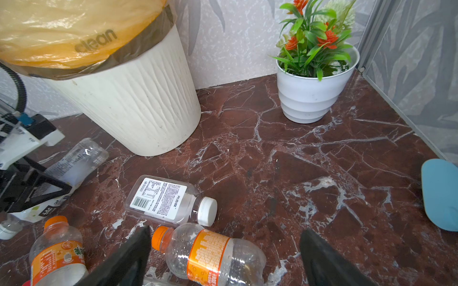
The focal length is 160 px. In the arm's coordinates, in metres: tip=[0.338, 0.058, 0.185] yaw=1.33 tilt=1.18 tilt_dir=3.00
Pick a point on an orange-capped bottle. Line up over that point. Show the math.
Orange-capped bottle: at (212, 253)
Spot straight below the gripper: (244, 261)
Error right in the image ~ -0.037 m
Error up in the image ~ 0.009 m
Image right, in the arm's axes = (cos(yaw), sin(yaw)) = (cos(1.33), sin(1.33)) = (0.238, 0.971)
Image up, in the arm's axes = (-sin(yaw), cos(yaw)) = (-0.971, 0.238)
Move = error right * image right + error up * image up = -0.037 * (0.238, 0.971) + 0.009 * (-0.971, 0.238) = (-0.018, -0.034) m
New position = tip + move = (0.338, 0.058) + (-0.018, -0.034) = (0.320, 0.024) m
Length of the move = sqrt((-0.018)**2 + (-0.034)**2) = 0.038 m
Lined up before the move (within 0.02 m)? 0.038 >= 0.02, so no
